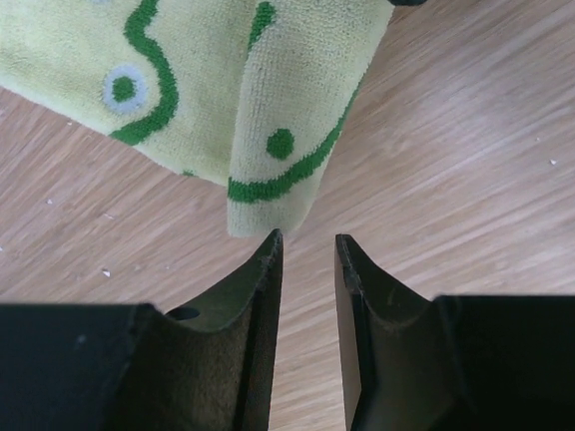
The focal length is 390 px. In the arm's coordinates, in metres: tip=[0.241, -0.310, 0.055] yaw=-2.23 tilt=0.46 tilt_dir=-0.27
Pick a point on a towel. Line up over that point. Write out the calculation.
Towel: pixel (221, 62)
Where the gripper would land: (329, 192)
Error right in the picture: about -0.042 m
Error up in the picture: about 0.061 m
Picture right, in the arm's axes = (cos(yaw), sin(yaw)) = (cos(-2.23), sin(-2.23)) = (-0.612, -0.790)
Picture up, in the arm's axes = (-sin(yaw), cos(yaw)) = (0.790, -0.612)
Move = error right * picture right + error up * picture up = -0.042 * (-0.612, -0.790) + 0.061 * (0.790, -0.612) = (0.074, -0.004) m
Goal = tip + move = (0.241, -0.310) + (0.074, -0.004) = (0.315, -0.314) m
Distance to move = sqrt(0.074^2 + (-0.004)^2) = 0.074 m
Lined up already (within 0.02 m)? 0.074 >= 0.02, so no
